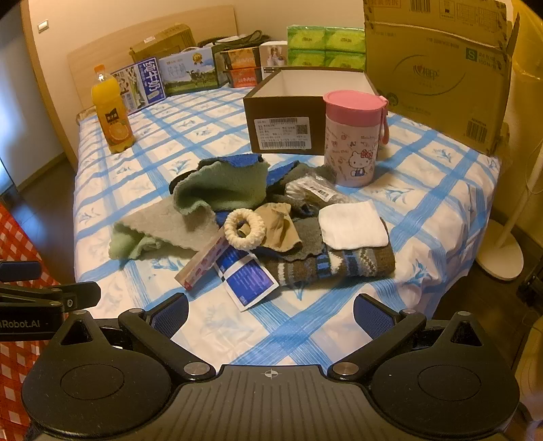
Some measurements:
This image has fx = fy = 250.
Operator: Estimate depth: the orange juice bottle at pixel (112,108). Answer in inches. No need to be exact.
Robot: 21 inches
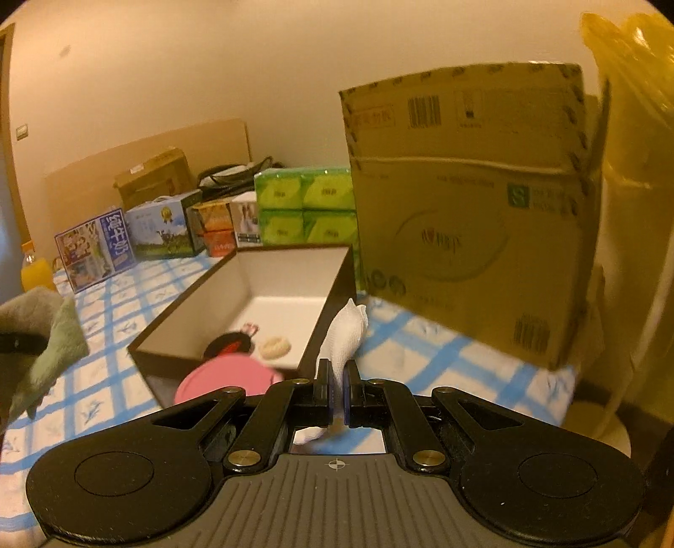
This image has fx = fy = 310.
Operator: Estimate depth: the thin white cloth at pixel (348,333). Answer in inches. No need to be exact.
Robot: 6 inches
